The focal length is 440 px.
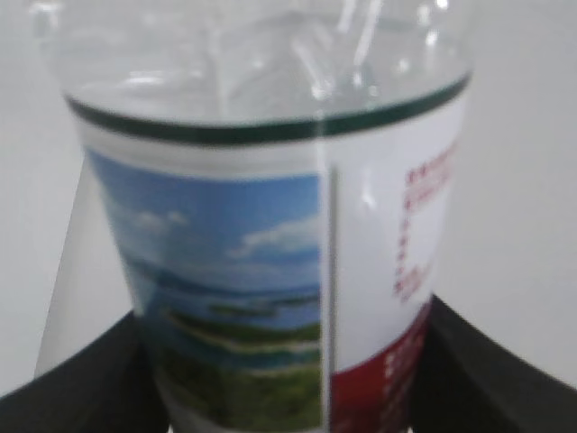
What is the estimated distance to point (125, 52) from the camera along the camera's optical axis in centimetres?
26.4

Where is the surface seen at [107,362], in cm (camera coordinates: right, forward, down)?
(-3.2, 7.7, 2.8)

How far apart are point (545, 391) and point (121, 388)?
6.8 centimetres

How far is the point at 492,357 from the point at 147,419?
0.219 ft

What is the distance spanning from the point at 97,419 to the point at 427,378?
0.06 meters

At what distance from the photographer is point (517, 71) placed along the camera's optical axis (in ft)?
0.87

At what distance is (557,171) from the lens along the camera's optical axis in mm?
243

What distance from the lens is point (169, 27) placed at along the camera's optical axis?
25.9 centimetres

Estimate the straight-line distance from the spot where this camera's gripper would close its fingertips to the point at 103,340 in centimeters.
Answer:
5.0

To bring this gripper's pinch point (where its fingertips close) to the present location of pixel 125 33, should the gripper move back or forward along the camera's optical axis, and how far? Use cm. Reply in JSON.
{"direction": "forward", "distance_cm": 14.3}

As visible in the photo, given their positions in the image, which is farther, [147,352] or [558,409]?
[147,352]

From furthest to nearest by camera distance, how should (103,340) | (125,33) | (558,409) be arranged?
(125,33) → (103,340) → (558,409)

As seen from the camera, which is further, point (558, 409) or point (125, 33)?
point (125, 33)

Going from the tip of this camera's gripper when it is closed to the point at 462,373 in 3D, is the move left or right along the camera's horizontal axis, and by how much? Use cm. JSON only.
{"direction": "right", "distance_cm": 3.1}

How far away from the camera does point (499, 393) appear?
6.8cm

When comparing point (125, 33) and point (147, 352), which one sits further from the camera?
point (125, 33)

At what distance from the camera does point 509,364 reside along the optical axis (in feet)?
0.25

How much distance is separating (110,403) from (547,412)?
2.54 inches

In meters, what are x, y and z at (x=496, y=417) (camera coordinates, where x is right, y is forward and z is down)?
(0.030, 0.065, 0.032)

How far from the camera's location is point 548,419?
0.06m

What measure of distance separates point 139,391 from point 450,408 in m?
0.06

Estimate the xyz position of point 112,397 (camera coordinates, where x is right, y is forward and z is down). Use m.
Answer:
(-0.028, 0.071, 0.031)

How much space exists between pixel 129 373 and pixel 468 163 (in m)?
0.23

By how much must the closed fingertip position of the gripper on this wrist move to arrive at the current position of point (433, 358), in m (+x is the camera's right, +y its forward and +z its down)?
(0.030, -0.031, 0.007)

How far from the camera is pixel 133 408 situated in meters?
0.08

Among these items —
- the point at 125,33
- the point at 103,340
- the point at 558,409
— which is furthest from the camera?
the point at 125,33

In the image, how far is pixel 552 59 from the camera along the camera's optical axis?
0.26 metres
